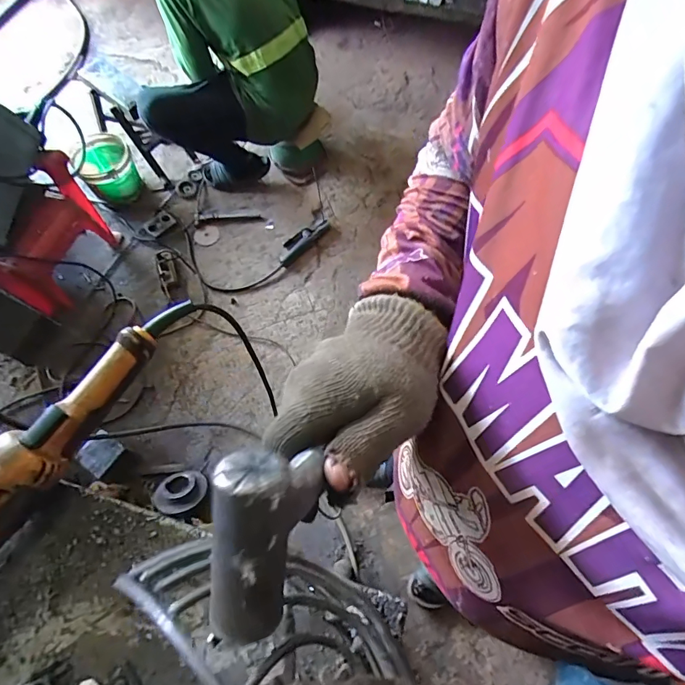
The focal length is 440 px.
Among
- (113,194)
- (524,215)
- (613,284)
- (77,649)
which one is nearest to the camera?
(613,284)

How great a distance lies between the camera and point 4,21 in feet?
5.690

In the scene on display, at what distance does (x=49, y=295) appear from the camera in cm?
139.1

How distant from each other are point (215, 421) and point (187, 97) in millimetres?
951

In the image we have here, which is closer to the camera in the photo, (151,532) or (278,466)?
(278,466)

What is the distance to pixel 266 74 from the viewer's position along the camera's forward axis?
49.67 inches

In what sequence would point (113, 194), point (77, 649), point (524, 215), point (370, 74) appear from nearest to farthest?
point (524, 215)
point (77, 649)
point (113, 194)
point (370, 74)

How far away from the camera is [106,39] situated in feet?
6.057

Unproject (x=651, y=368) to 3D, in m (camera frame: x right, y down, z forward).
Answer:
(0.111, 0.009, 0.159)

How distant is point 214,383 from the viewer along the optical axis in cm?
136.5

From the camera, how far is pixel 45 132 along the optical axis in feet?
4.282

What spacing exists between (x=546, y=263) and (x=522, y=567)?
0.570 ft

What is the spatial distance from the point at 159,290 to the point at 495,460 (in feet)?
4.698

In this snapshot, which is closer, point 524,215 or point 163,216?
point 524,215

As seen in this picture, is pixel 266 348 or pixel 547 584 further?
pixel 266 348

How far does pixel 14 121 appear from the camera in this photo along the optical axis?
122.5cm

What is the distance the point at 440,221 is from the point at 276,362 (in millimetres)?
1096

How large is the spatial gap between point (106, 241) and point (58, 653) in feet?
4.741

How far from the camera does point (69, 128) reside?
1.381 m

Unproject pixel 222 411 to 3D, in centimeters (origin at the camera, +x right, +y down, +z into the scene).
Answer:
(-36.0, 20.8, 132.8)

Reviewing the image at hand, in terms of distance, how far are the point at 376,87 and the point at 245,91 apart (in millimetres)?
778

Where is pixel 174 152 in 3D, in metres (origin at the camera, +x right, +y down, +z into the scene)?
(-0.626, -0.707, 1.651)

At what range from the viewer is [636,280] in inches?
6.56
